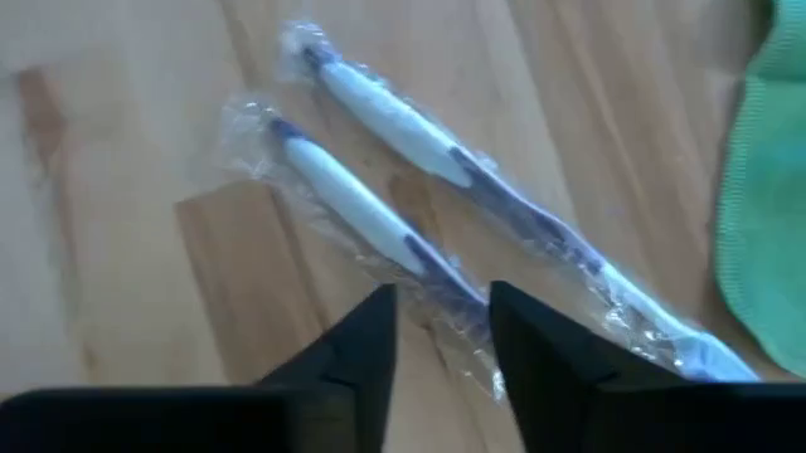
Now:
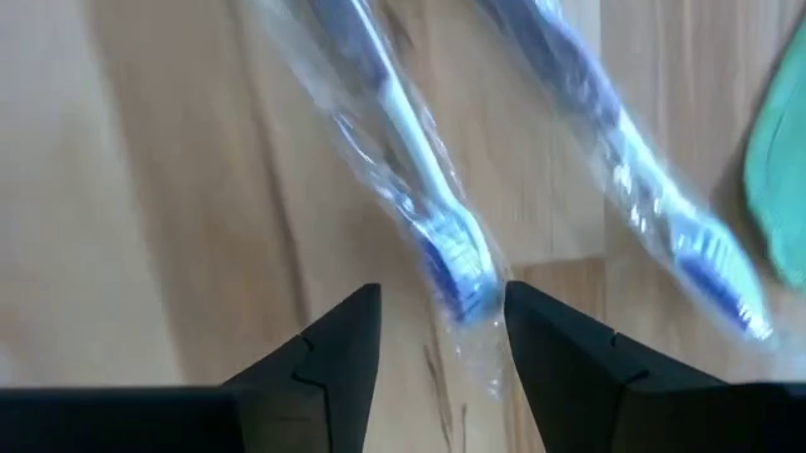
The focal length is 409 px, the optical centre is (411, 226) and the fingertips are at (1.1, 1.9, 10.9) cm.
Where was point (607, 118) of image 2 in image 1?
[592, 268]
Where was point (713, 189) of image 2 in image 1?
[698, 309]
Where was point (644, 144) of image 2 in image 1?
[628, 281]
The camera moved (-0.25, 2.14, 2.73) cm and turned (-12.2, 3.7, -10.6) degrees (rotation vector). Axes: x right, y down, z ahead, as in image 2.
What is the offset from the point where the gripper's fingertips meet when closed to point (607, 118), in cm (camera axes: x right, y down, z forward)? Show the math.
In image 1: (592, 268)
Lens distortion: small
Without the rotation = (592, 268) rotated by (12.2, -3.7, 10.6) degrees = (558, 210)
Parallax in y = 210 - 118 = 92 px
Pixels from centre = 210 - 226 = -16 px
Depth = (focal length × move down - pixels from centre × move ahead) / parallax = (409 × 2.14 - (-16) × 2.73) / 92 = (875.26 - (-43.68)) / 92 = 918.94 / 92 = 10.0 cm
Right of the camera = (x - centre x) × depth / focal length = (607 - 411) × 10.0 / 409 = 4.8 cm
Down from the camera = (y - centre y) × depth / focal length = (118 - 226) × 10.0 / 409 = -2.6 cm
Offset = (right, down, depth) - fingertips = (4.8, -2.6, 10.0) - (1.1, 1.9, 10.9) = (3.7, -4.5, -0.9) cm
Between the fingers? no
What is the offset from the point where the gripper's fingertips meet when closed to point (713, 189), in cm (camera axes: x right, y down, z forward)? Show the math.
In image 1: (698, 309)
Lens distortion: small
Without the rotation = (698, 309) rotated by (12.2, -3.7, 10.6) degrees = (641, 265)
Parallax in y = 265 - 189 = 76 px
Pixels from centre = 265 - 226 = 39 px
Depth = (focal length × move down - pixels from centre × move ahead) / parallax = (409 × 2.14 - 39 × 2.73) / 76 = (875.26 - 106.47) / 76 = 768.79 / 76 = 10.1 cm
Right of the camera = (x - centre x) × depth / focal length = (713 - 411) × 10.1 / 409 = 7.5 cm
Down from the camera = (y - centre y) × depth / focal length = (189 - 226) × 10.1 / 409 = -0.9 cm
Offset = (right, down, depth) - fingertips = (7.5, -0.9, 10.1) - (1.1, 1.9, 10.9) = (6.4, -2.8, -0.8) cm
Between the fingers? no
